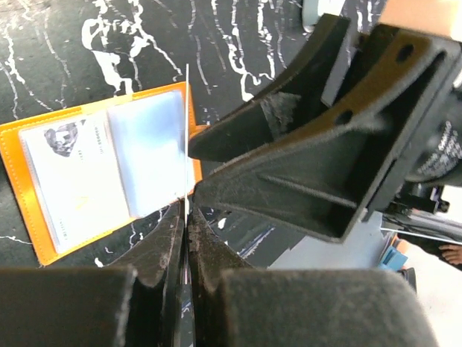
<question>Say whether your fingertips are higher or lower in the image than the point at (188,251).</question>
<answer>higher</answer>
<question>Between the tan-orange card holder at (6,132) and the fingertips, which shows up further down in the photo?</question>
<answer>the fingertips</answer>
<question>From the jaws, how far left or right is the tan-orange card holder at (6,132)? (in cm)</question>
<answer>11.3 centimeters left</answer>
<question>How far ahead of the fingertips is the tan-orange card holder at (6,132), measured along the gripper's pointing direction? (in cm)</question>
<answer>6.4 centimeters</answer>
